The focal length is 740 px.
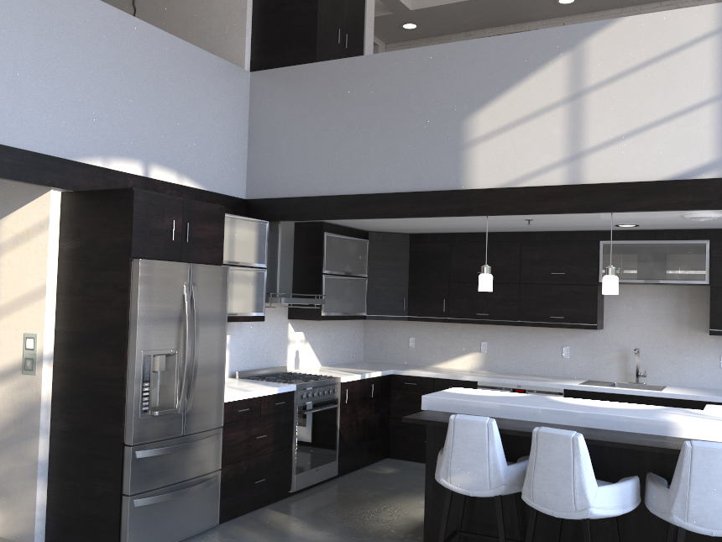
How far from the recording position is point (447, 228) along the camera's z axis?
282 inches

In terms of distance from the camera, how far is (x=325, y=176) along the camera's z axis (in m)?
5.98

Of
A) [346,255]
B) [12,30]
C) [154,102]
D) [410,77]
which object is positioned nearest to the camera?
[12,30]

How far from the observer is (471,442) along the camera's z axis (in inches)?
164

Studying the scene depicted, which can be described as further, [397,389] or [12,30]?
[397,389]

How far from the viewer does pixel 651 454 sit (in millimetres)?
4242

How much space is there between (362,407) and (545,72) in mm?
3374

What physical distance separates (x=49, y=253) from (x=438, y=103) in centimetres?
293

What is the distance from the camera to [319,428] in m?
6.19

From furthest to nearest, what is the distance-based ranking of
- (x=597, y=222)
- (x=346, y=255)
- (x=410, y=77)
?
(x=346, y=255)
(x=597, y=222)
(x=410, y=77)

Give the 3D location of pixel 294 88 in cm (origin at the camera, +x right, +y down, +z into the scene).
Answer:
(-55, -151, 616)

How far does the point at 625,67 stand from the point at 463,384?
3309mm

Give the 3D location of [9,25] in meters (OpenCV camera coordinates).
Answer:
(-2.05, -1.43, 4.27)

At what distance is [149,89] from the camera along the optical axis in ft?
17.4

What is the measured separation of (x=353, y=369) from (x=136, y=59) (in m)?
3.59

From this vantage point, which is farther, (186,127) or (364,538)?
(186,127)

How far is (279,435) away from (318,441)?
0.59m

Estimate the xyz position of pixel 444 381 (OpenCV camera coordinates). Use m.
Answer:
(0.80, 1.07, 7.19)

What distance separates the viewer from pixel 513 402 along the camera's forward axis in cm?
474

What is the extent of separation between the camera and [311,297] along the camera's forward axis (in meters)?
6.86

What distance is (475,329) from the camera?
777 centimetres

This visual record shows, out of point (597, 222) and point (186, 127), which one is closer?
point (186, 127)

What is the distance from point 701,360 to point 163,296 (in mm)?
4885
